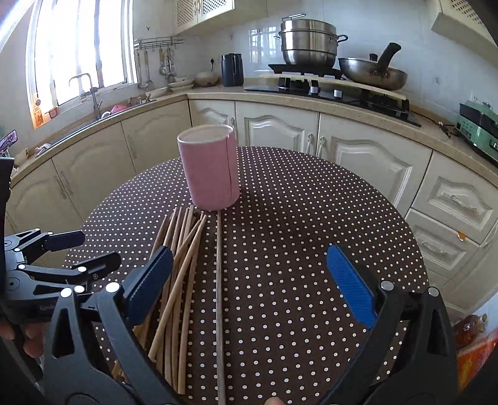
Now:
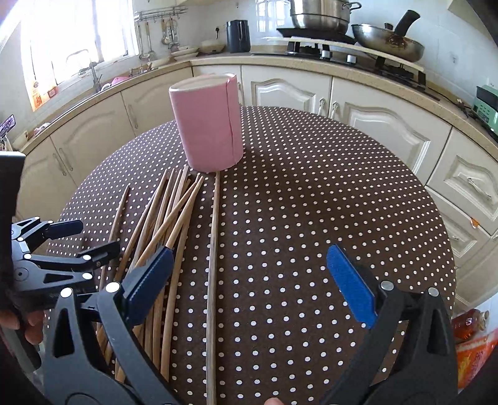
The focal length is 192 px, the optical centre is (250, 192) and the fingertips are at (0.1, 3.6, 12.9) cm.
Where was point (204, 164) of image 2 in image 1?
[207, 203]
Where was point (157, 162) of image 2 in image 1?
[164, 199]
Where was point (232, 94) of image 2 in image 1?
[231, 146]
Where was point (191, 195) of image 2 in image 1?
[198, 230]
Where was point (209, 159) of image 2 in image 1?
[211, 199]
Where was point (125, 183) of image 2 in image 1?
[136, 216]
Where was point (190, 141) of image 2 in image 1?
[195, 184]
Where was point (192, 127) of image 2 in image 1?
[197, 173]
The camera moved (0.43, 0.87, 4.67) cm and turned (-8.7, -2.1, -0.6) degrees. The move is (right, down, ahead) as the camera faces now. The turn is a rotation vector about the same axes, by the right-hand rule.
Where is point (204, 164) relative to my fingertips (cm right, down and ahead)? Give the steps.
In image 1: (207, 203)
Lens distortion: too large to triangulate
Estimated depth ≈ 23.1 cm
Right of the camera = (x - centre x) × depth / focal length = (204 - 250) × 23.1 / 192 = -5.5 cm
Down from the camera = (y - centre y) × depth / focal length = (164 - 192) × 23.1 / 192 = -3.4 cm
Offset = (right, down, depth) - fingertips = (-5.5, -3.4, 23.1) - (0.1, 3.6, 12.9) = (-5.6, -7.0, 10.2) cm
Is that point where the fingertips would close? no
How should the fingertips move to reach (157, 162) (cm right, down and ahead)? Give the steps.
In image 1: (164, 199)
Lens distortion: too large to triangulate
Estimated depth ≈ 26.7 cm
Right of the camera ≈ -14.1 cm
Down from the camera ≈ -4.6 cm
Offset = (right, down, depth) - fingertips = (-14.1, -4.6, 26.7) - (0.1, 3.6, 12.9) = (-14.2, -8.2, 13.8) cm
Is that point where the fingertips would close? no
